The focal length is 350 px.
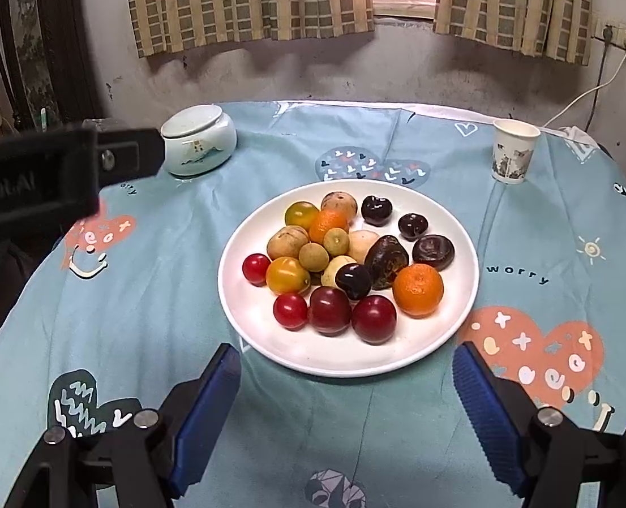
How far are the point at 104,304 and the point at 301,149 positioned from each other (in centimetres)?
36.8

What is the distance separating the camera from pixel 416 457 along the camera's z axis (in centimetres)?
22.5

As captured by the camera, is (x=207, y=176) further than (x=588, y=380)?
Yes

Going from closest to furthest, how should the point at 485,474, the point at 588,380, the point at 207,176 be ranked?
the point at 485,474, the point at 588,380, the point at 207,176

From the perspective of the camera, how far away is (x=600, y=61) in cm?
67.6

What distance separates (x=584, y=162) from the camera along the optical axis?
0.449 m

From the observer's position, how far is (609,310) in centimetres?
26.5

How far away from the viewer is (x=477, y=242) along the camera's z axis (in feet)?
1.208

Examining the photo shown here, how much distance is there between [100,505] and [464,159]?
0.625 meters

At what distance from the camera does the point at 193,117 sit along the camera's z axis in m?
0.509

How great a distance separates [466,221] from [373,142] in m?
0.221

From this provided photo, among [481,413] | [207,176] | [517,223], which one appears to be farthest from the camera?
[207,176]

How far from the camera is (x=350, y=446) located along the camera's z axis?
0.239 meters

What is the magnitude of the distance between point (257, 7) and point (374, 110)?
59.6cm

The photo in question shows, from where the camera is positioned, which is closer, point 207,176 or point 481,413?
point 481,413

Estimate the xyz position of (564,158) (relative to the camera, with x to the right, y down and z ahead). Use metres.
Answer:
(0.426, -0.168, 0.468)

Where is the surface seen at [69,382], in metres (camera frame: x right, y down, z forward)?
(-0.268, 0.135, 0.292)

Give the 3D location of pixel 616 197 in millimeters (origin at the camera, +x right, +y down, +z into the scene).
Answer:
(455, -90, 373)

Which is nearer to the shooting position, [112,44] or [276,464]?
[276,464]

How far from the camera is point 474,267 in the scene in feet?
0.989

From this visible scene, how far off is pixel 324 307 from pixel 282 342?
52 mm

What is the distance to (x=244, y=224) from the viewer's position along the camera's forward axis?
384 millimetres

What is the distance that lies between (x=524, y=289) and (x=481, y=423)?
282 millimetres
